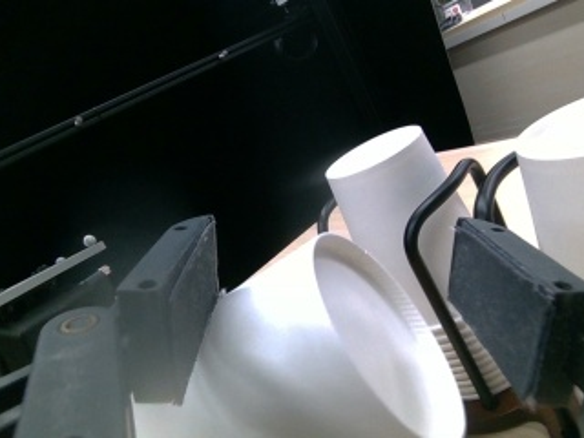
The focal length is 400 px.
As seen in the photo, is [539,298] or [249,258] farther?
[249,258]

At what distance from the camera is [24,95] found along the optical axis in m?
1.042

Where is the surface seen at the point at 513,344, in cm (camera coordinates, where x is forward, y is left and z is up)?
(7.4, -4.2, -2.4)

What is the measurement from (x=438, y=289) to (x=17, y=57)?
48.82 inches

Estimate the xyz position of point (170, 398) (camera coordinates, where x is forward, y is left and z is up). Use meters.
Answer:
(0.069, 0.021, -0.031)

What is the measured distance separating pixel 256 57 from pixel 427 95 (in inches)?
24.23

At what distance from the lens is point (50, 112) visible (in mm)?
1071

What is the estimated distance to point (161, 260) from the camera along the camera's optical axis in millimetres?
76

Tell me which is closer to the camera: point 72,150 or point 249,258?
point 72,150

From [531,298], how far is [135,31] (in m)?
1.353

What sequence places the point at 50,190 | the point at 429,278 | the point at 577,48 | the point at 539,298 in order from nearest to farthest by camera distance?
the point at 539,298 < the point at 429,278 < the point at 50,190 < the point at 577,48

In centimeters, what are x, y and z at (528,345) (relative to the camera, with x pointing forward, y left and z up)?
(7.1, -4.3, -2.3)

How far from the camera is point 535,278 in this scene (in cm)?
6.9

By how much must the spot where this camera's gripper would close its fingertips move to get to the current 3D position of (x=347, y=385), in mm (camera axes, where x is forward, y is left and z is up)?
(-39, 0, -22)

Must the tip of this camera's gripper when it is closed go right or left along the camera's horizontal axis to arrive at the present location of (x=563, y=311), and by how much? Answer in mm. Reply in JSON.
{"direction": "right", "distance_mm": 34}

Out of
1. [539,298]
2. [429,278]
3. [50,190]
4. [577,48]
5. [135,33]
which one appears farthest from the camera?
[577,48]

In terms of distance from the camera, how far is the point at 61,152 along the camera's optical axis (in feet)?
3.554

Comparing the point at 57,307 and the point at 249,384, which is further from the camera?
the point at 57,307

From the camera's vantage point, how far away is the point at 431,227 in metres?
0.186

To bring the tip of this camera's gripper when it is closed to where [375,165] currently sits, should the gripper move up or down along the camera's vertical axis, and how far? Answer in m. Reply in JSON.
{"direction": "up", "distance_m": 0.033}

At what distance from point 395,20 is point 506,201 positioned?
114.8 centimetres

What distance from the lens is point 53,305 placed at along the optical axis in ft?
0.594

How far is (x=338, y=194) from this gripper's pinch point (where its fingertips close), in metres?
0.091

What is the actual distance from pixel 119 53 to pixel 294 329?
1.293m

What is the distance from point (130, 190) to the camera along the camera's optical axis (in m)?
1.176

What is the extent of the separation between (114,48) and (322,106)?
2.427ft

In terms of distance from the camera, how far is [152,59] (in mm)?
1209
